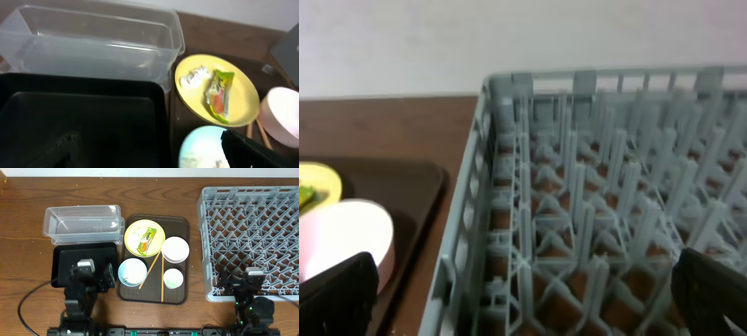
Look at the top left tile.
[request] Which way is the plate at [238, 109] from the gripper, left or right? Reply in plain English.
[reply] Compared with the jaws, the plate at [238, 109] is off to the right.
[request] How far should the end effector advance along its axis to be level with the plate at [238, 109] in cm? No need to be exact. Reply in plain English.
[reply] The plate at [238, 109] lies ahead of the gripper tips, along the gripper axis, by 19 cm.
